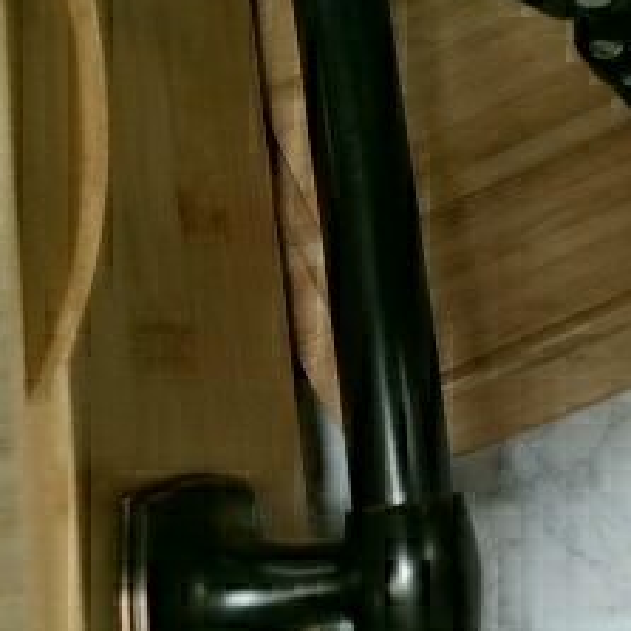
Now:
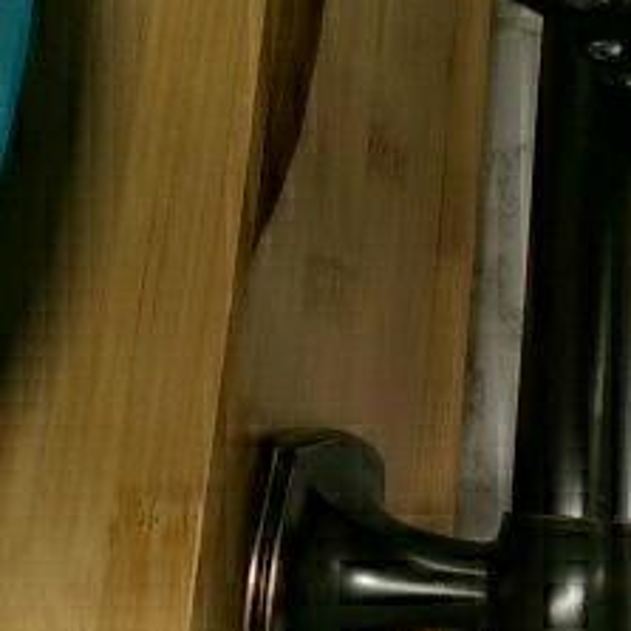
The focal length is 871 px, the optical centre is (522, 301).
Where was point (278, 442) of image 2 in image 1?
on the gripper
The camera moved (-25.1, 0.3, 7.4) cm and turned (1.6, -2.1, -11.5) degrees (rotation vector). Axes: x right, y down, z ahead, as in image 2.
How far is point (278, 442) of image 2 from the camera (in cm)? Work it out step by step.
In image 1: it moves with the camera, so can't triangulate
Estimated depth ≈ 14.5 cm
